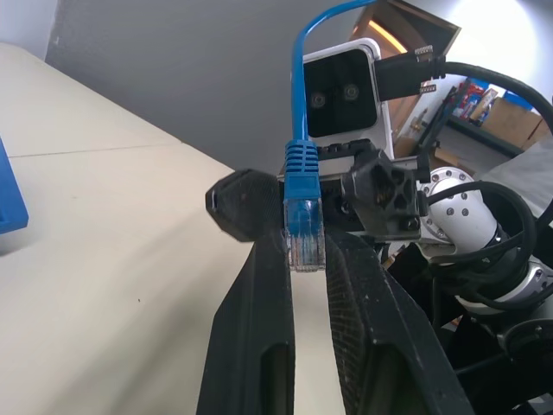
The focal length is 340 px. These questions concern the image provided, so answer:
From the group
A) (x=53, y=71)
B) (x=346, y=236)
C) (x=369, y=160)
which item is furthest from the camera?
(x=53, y=71)

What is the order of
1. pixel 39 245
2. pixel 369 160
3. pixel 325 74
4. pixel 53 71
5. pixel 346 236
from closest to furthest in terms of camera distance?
pixel 346 236
pixel 369 160
pixel 325 74
pixel 39 245
pixel 53 71

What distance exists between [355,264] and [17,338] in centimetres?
17.9

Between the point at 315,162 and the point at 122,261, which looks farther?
the point at 122,261

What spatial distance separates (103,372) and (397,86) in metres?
0.209

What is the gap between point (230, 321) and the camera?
64 mm

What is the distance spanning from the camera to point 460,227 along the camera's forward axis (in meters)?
0.243

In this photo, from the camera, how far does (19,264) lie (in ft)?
0.671

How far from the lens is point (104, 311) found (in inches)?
8.11

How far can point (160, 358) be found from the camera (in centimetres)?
19.7

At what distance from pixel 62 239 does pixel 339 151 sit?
0.668 feet

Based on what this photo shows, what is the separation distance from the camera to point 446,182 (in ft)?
0.801

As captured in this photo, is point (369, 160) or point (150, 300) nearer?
point (369, 160)

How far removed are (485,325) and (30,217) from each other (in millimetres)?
366

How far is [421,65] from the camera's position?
0.161m

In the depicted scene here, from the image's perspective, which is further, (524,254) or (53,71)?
(53,71)

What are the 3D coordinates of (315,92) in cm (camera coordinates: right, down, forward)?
(2.0, -6.0, 17.7)

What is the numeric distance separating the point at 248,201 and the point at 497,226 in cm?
21.1

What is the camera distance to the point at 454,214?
0.240 metres

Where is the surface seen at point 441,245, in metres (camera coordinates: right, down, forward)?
(0.128, 0.029, 0.263)

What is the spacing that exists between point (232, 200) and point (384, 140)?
0.094 m

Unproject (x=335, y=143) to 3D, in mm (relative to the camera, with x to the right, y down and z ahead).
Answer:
(31, -34, 181)

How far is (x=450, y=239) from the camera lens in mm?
252
